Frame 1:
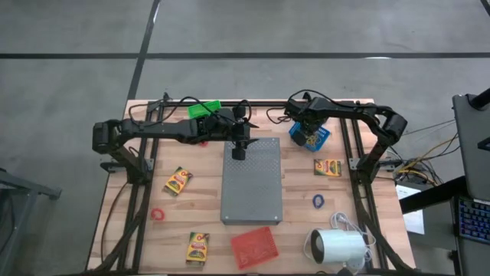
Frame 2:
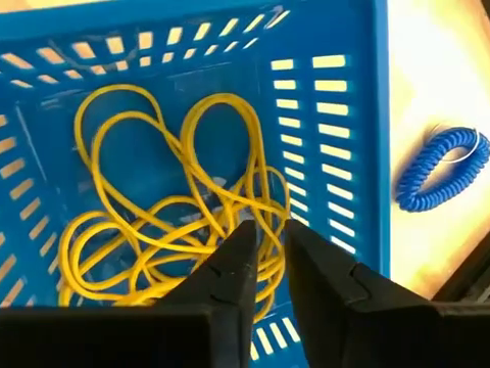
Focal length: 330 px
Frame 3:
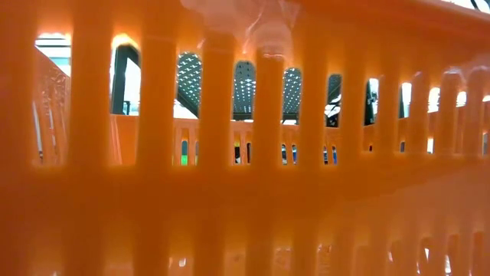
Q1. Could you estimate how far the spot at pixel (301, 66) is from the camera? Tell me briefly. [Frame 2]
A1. Roughly 11.1cm from the viewpoint.

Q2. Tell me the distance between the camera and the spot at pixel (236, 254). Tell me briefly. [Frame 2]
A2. Its depth is about 7.9cm.

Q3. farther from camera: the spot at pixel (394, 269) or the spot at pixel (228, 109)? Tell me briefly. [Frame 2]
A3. It's the spot at pixel (394, 269).

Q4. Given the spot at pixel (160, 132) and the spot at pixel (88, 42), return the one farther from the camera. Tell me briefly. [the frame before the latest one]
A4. The spot at pixel (160, 132) is more distant.

